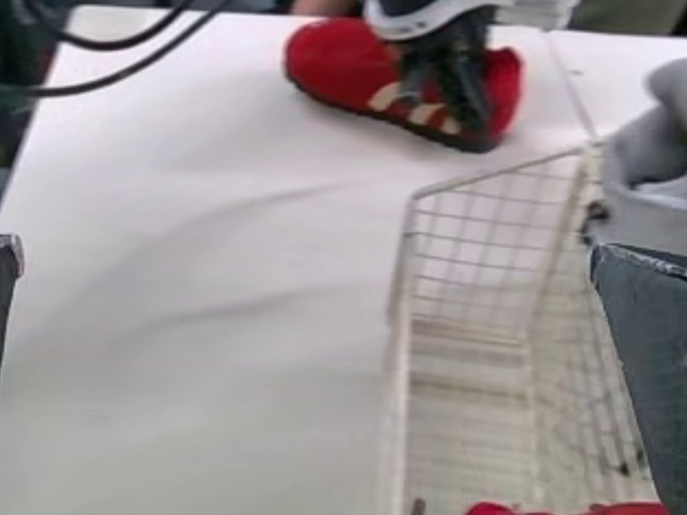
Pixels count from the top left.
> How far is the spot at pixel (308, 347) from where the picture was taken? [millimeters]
approximately 409 millimeters
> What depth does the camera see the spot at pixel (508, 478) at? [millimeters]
approximately 361 millimeters
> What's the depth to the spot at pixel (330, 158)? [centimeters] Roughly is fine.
approximately 52 centimeters
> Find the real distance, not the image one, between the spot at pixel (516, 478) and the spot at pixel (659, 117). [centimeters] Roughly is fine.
approximately 16 centimeters
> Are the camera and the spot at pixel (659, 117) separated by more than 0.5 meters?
no
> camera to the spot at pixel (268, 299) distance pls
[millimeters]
approximately 431 millimeters
